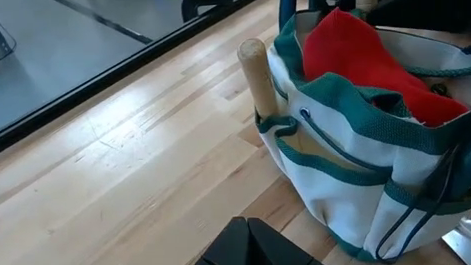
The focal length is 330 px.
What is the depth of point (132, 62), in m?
0.528
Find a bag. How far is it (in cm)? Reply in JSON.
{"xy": [358, 156], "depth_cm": 19.9}
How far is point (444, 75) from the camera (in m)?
0.211
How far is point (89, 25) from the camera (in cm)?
288.9
